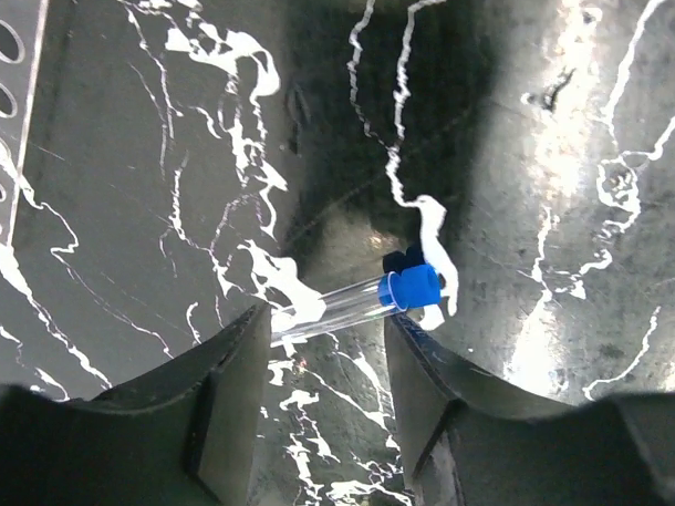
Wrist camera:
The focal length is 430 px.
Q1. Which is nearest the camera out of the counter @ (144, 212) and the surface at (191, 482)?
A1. The surface at (191, 482)

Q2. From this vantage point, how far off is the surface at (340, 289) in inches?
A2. 5.9 in

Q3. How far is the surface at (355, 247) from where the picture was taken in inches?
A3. 5.4 in

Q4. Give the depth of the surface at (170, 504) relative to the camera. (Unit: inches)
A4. 2.5 in

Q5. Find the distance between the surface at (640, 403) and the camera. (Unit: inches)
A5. 1.4 in

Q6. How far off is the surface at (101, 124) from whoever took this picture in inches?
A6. 5.1 in

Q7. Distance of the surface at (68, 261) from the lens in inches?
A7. 6.7 in

